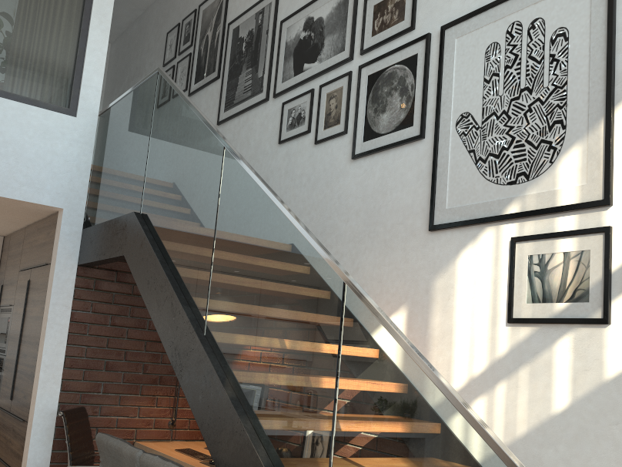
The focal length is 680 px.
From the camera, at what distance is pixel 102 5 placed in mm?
5295

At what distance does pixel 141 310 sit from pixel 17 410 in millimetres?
1191

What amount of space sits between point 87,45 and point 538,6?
335 centimetres

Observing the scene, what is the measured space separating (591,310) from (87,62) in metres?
4.02

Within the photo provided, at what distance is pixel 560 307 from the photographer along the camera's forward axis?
3002 millimetres

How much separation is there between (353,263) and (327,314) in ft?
5.96

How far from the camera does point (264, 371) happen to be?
8.96ft

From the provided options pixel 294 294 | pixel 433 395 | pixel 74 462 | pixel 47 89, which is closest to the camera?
pixel 433 395

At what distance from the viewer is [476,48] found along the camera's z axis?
3698 millimetres

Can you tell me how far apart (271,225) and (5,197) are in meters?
2.71

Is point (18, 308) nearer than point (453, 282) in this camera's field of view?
No

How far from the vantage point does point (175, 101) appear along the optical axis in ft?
13.2

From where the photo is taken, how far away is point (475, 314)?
3397 mm

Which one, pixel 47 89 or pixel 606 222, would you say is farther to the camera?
pixel 47 89

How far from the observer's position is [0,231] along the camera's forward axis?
6.36 meters

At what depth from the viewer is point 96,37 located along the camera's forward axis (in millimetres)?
5239

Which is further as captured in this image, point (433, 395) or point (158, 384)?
point (158, 384)

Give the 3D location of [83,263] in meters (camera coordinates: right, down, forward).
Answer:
(-1.64, 0.22, 4.87)

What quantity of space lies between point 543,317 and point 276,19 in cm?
359

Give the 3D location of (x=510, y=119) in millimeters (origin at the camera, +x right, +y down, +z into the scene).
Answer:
(985, -563, 3419)

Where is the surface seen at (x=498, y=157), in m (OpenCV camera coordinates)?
(0.93, -0.38, 3.44)

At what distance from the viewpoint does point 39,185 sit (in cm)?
488

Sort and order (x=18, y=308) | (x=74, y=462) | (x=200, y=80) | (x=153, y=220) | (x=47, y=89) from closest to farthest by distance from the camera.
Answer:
(x=153, y=220), (x=74, y=462), (x=47, y=89), (x=18, y=308), (x=200, y=80)
